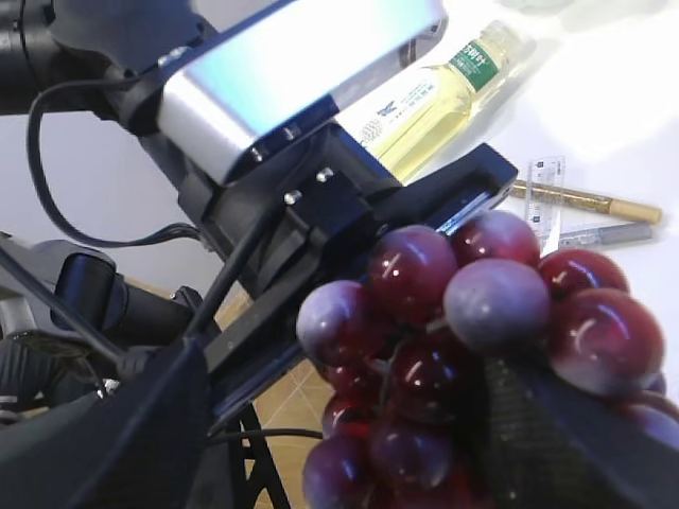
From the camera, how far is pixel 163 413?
93mm

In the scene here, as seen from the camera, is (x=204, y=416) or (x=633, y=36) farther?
(x=633, y=36)

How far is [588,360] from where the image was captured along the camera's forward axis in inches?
3.53

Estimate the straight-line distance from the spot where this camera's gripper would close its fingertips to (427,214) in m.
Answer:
0.067

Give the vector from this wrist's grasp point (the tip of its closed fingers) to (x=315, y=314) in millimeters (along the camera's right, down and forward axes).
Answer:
(-5, -6, 5)

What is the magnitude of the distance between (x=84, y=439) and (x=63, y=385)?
5.653 feet

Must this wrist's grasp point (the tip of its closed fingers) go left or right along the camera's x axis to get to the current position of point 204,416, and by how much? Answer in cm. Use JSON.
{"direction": "left", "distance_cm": 2.9}

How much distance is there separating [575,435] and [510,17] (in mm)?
547

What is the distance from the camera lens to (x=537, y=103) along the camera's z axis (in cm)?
48.3

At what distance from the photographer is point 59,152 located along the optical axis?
3.866ft

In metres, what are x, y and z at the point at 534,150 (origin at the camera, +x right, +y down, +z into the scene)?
(0.171, -0.075, 0.466)

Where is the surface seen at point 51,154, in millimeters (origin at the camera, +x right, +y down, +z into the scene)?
(-649, -178, 1176)

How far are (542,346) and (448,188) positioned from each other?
0.281ft

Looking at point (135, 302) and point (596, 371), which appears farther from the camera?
point (135, 302)

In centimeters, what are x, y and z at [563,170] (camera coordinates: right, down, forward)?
(18.7, -5.4, 44.0)

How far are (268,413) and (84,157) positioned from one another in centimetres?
81.1

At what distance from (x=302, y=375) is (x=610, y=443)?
1391 mm

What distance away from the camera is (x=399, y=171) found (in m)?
0.518

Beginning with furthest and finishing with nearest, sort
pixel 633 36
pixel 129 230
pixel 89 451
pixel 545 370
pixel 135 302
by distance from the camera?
pixel 129 230
pixel 135 302
pixel 633 36
pixel 545 370
pixel 89 451

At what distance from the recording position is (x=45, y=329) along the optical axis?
0.468 m

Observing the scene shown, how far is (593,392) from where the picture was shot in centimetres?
9.0

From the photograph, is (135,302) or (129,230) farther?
(129,230)

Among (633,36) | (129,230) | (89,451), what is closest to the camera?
(89,451)

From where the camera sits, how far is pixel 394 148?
1.647 ft

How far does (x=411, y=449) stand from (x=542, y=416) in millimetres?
35

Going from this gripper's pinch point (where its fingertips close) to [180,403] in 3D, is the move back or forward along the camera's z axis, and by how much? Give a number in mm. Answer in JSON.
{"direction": "back", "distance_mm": 21}

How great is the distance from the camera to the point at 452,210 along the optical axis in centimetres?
17.4
